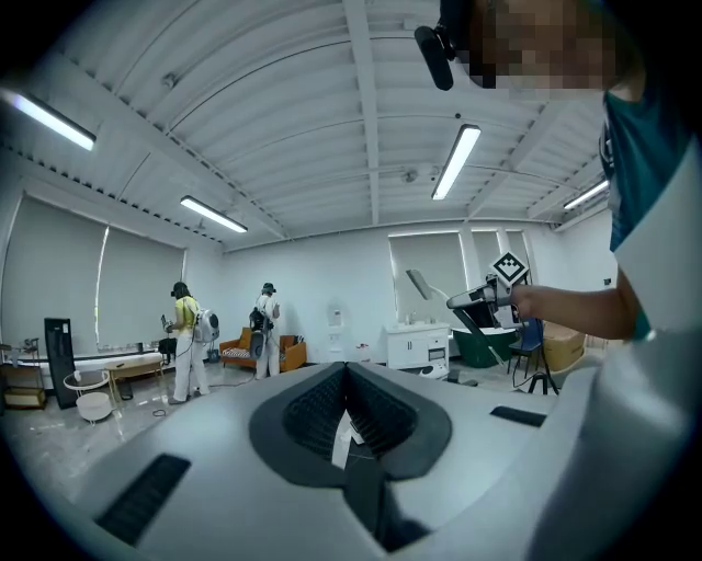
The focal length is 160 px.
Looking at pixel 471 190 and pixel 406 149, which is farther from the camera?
pixel 471 190

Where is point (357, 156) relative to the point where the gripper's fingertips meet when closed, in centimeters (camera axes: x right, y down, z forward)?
(5.7, -156.0, 160.5)

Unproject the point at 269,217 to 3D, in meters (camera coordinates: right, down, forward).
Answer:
(-1.580, -1.216, 2.868)

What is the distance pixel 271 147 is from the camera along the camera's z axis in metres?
1.42

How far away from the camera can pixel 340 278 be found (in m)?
3.43

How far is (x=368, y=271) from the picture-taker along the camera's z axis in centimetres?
337.6

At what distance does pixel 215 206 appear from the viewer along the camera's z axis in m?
2.24

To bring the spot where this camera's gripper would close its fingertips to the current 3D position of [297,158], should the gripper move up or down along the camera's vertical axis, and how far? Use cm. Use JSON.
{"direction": "up", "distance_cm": 151.9}

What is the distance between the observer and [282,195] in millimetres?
2339

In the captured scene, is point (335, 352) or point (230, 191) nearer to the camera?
point (230, 191)

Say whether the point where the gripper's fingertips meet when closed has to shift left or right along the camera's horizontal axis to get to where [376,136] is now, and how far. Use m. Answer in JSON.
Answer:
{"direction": "right", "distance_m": 0.232}

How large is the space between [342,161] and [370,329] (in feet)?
9.43

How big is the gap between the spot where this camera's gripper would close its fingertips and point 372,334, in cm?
326.2

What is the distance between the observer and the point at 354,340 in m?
3.21

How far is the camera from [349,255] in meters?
3.47

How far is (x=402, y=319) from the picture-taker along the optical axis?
3187 mm

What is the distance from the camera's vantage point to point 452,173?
5.163ft

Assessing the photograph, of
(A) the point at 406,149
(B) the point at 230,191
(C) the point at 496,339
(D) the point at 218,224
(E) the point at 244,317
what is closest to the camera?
(A) the point at 406,149

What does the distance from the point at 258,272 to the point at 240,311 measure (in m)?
1.10

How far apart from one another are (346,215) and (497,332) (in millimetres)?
3593

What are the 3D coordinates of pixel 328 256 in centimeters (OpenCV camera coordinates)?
(-50.1, -51.4, 353.2)

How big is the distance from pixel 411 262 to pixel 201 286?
193.94 inches

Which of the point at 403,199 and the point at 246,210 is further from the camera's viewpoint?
the point at 403,199

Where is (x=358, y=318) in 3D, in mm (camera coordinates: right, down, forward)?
(131, 762, 3264)

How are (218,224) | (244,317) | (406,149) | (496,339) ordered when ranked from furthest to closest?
(244,317)
(218,224)
(496,339)
(406,149)

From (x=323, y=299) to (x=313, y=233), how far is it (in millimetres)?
1416

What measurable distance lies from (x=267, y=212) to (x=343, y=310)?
2.42 metres
